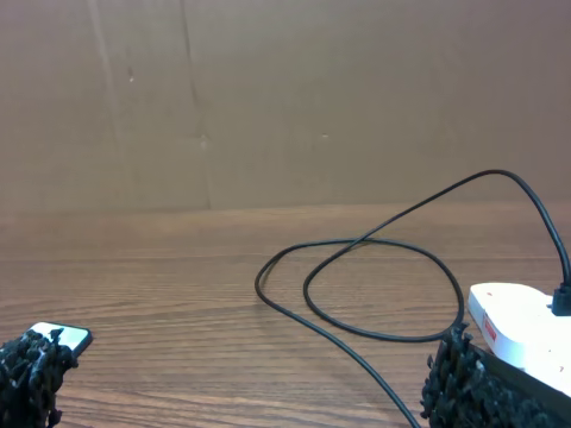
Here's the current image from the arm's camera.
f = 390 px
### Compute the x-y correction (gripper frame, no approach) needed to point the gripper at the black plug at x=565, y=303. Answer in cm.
22.5 cm to the right, then 10.2 cm down.

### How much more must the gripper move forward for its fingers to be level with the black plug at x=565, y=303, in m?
0.151 m.

